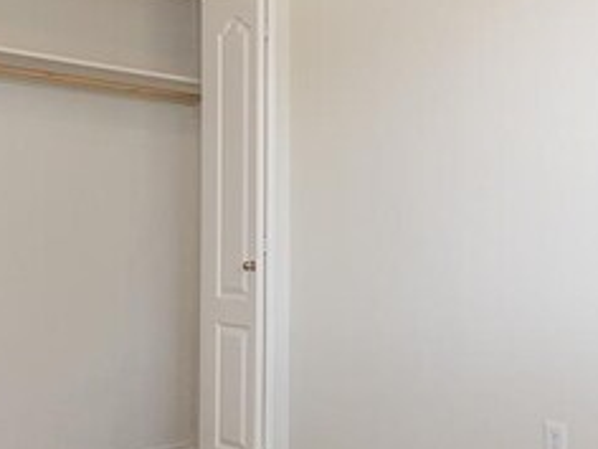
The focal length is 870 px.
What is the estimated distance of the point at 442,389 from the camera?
3.32m

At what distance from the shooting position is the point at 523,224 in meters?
3.02

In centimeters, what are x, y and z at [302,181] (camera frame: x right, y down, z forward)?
(3, -19, 400)

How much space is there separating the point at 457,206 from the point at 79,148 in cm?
187

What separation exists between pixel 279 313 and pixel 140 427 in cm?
97

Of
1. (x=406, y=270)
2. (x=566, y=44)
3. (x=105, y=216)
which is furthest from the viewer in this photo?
(x=105, y=216)

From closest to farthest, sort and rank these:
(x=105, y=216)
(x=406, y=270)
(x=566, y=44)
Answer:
(x=566, y=44) < (x=406, y=270) < (x=105, y=216)

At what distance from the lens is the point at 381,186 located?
3601mm

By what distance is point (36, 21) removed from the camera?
4.13 meters

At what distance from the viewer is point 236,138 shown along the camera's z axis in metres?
3.71

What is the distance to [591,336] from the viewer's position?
279 centimetres

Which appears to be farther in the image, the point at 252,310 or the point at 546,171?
the point at 252,310

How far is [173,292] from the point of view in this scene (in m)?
4.52

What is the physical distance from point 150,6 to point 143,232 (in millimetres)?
1095

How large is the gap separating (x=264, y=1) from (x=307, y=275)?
1.19 metres

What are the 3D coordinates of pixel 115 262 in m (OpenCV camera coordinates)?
(-0.84, 0.18, 4.36)

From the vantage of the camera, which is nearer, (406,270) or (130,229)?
(406,270)

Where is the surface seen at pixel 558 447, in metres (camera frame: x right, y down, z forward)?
(0.90, 0.77, 2.89)

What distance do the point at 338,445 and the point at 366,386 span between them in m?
0.32

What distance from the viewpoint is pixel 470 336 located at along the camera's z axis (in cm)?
321

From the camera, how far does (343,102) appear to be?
12.5 feet

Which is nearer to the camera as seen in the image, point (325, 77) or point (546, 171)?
point (546, 171)

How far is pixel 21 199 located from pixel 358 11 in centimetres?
168
